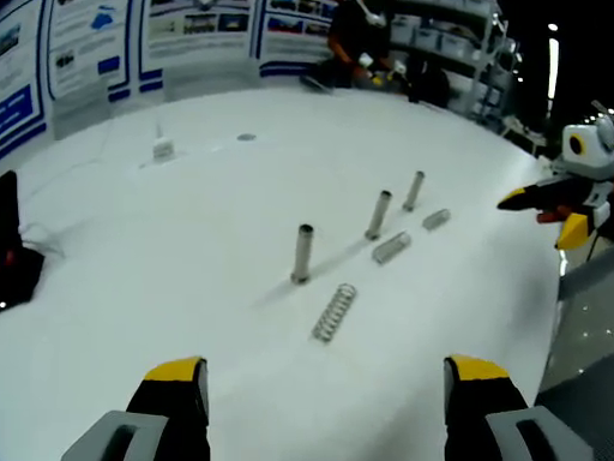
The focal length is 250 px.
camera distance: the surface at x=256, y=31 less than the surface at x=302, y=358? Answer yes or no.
no
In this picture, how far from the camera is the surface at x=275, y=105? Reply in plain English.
It's roughly 72.6 cm from the lens.
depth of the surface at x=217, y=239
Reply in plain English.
25.2 cm.
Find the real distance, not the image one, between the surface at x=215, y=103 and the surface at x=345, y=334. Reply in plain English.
It's about 80.5 cm.
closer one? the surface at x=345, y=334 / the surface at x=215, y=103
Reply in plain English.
The surface at x=345, y=334 is in front.
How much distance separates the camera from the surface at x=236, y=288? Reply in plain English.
About 21.0 cm.
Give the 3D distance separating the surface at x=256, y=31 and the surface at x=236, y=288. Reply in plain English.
approx 230.1 cm
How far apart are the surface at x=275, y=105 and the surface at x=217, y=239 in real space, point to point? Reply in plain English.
The distance is about 62.1 cm.
